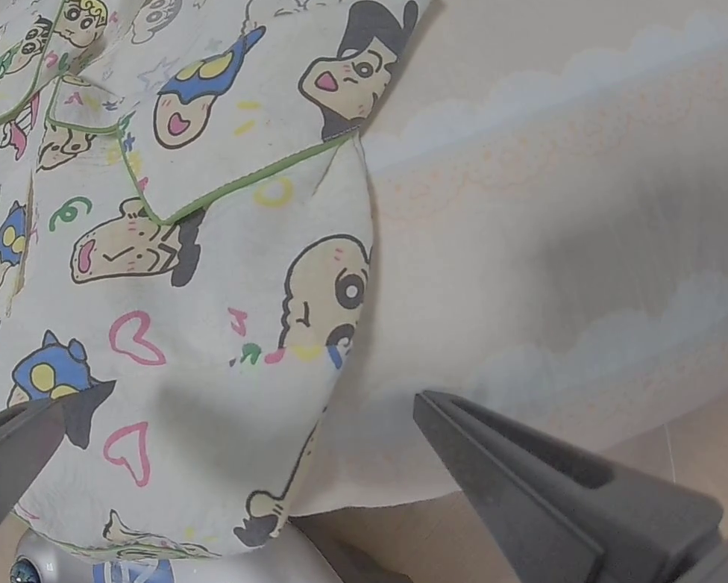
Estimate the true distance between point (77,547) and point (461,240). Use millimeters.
203
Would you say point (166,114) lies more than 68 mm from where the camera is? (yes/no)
Yes
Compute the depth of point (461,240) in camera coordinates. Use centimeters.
11.4
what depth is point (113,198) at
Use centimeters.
12.6
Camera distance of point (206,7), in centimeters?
14.1
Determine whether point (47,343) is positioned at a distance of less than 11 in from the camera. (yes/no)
Yes
